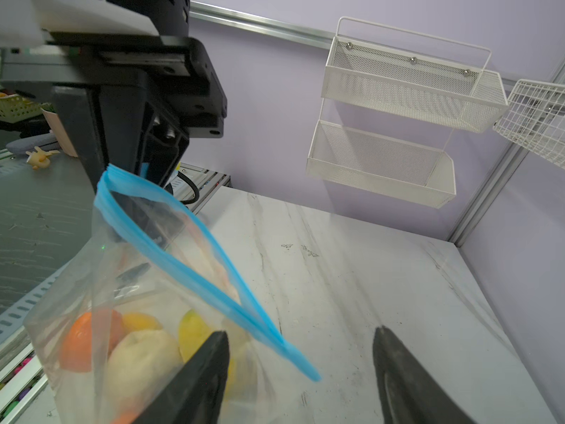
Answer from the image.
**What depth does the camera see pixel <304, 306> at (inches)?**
17.5 inches.

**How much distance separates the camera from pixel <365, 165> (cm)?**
61.8 centimetres.

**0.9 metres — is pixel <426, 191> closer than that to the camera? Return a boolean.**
True

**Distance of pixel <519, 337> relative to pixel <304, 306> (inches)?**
17.4 inches.

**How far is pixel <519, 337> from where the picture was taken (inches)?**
17.8 inches.

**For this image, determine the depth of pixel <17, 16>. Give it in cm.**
7.6 centimetres.

